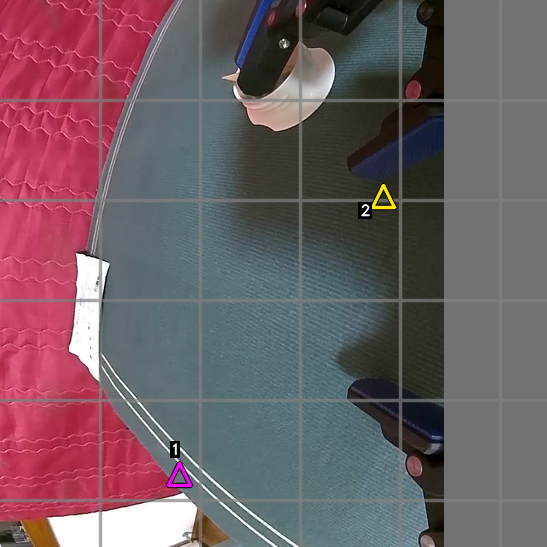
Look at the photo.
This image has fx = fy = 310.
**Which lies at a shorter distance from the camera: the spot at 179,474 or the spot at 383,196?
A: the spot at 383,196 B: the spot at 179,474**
A

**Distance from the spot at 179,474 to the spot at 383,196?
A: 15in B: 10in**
B

